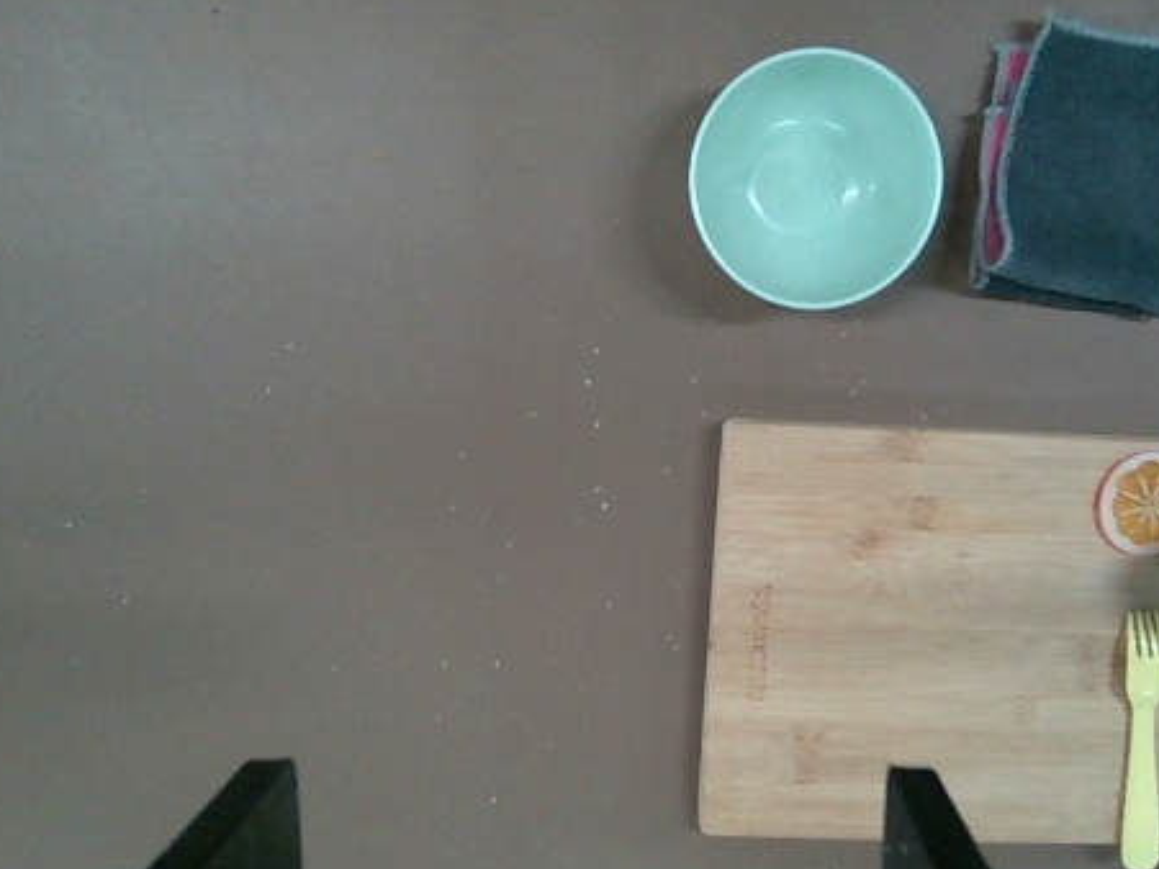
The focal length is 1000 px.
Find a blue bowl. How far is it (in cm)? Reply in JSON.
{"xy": [818, 173], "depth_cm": 50.5}
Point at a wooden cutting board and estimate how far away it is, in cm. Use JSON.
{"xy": [921, 590], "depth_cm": 54.6}
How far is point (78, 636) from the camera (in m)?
0.548
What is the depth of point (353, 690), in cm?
55.8
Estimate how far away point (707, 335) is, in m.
0.532
